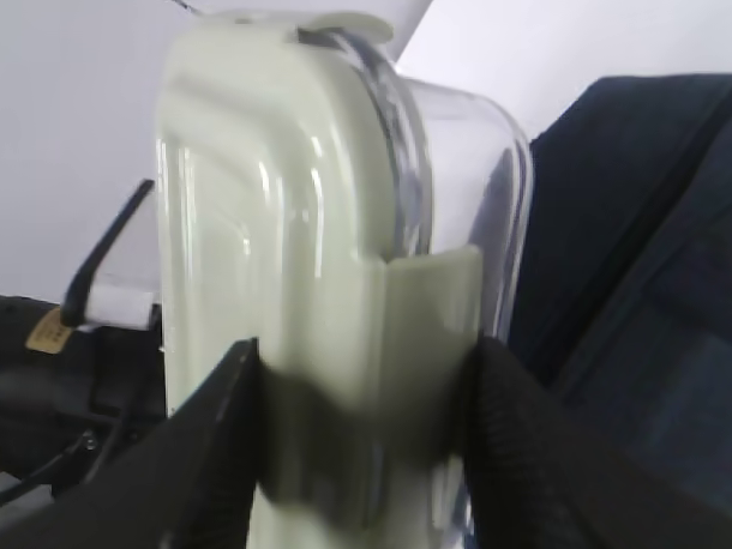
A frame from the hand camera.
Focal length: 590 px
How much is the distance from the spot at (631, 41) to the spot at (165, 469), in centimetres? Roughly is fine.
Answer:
roughly 50cm
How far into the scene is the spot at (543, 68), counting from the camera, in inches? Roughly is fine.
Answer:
Looks like 21in.
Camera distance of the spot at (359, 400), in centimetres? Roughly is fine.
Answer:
Approximately 10cm.
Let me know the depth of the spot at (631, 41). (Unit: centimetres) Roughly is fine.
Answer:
About 46cm from the camera.
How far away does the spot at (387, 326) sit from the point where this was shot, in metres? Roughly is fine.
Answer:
It's 0.09m away.
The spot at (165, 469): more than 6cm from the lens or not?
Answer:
yes
